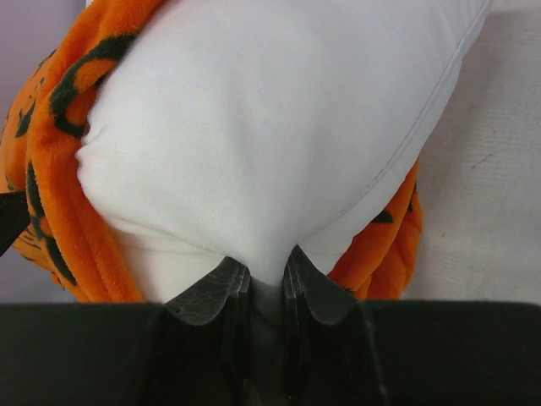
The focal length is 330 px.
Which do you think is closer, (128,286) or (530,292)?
(128,286)

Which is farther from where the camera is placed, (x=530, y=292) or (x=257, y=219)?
(x=530, y=292)

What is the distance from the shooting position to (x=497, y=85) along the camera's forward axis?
28.4 centimetres

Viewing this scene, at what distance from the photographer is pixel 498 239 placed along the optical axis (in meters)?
0.291

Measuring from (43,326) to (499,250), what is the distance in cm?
34.5

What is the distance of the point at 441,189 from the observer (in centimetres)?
31.3

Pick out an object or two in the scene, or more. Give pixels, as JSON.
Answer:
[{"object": "pillowcase", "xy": [177, 152]}, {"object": "white pillow", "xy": [270, 127]}]

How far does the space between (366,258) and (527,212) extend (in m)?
0.171

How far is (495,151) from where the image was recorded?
28.7cm

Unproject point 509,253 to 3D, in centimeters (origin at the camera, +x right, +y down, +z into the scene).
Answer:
(21.0, 4.5, 28.7)

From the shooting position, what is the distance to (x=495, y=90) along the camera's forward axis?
0.285 m

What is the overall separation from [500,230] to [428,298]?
3.56 inches

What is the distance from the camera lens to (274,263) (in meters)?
0.110

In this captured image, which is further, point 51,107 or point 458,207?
point 458,207

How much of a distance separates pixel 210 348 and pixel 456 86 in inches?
13.21

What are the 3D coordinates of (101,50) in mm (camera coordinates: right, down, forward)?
(-72, -65, 142)

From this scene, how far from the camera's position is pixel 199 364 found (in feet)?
0.153

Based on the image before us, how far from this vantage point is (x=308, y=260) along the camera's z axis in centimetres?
11.3
